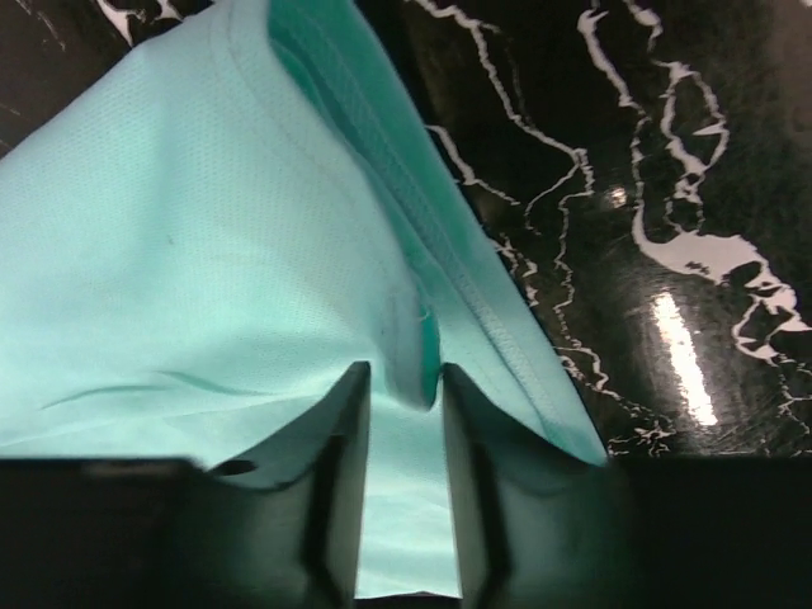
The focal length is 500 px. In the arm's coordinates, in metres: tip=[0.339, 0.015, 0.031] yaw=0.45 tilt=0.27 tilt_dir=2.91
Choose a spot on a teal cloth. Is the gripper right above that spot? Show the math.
Teal cloth: at (241, 221)
Going straight down, the gripper lands at: (411, 351)
Offset right in the picture: about -0.048 m
Offset up in the picture: about 0.041 m
Picture right, in the arm's axes = (cos(yaw), sin(yaw)) = (cos(0.45), sin(0.45)) = (0.900, 0.435)
Picture up, in the arm's axes = (-sin(yaw), cos(yaw)) = (-0.435, 0.900)
Move = offset right * picture right + offset up * picture up = -0.048 * (0.900, 0.435) + 0.041 * (-0.435, 0.900) = (-0.061, 0.016) m
New position = tip + move = (0.339, 0.015) + (-0.061, 0.016) = (0.278, 0.031) m
Length of the move = sqrt((-0.061)^2 + 0.016^2) = 0.063 m
Lined up (within 0.02 m)? 0.063 >= 0.02, so no
